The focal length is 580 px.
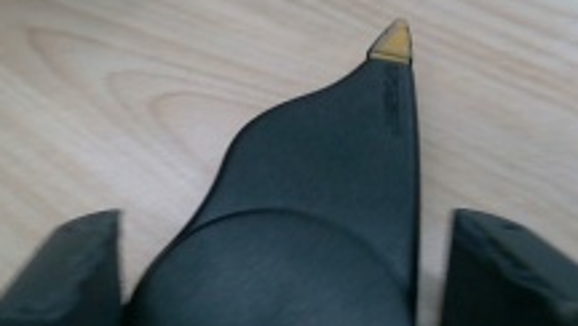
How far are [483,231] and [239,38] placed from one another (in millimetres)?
88

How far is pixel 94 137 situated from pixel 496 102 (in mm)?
93

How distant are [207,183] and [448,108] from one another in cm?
5.7

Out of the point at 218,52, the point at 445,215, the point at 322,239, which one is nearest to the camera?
the point at 322,239

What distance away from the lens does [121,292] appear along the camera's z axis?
3.35 inches

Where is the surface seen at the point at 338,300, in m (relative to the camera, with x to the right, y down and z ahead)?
(0.007, 0.020, 0.083)

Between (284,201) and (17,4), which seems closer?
(284,201)

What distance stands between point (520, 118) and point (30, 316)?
0.11m

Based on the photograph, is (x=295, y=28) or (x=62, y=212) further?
(x=295, y=28)

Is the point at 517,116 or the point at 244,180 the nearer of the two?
the point at 244,180

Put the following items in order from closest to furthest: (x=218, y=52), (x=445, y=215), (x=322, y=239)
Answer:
(x=322, y=239)
(x=445, y=215)
(x=218, y=52)

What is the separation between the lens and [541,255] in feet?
0.26

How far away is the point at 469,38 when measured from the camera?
148mm

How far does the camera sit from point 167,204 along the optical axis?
0.12 meters

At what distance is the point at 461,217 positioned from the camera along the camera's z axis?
92 mm

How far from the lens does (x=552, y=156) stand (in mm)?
128

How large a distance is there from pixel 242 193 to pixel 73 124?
0.209ft

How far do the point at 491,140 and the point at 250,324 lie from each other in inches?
2.96

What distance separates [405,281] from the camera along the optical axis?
8.8cm

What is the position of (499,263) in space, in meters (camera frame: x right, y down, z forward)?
(0.027, 0.013, 0.078)

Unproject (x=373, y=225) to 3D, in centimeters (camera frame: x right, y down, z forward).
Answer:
(1.3, 1.0, 9.3)

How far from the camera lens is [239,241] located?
8.8 centimetres

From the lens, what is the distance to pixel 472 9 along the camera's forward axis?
15.4 centimetres
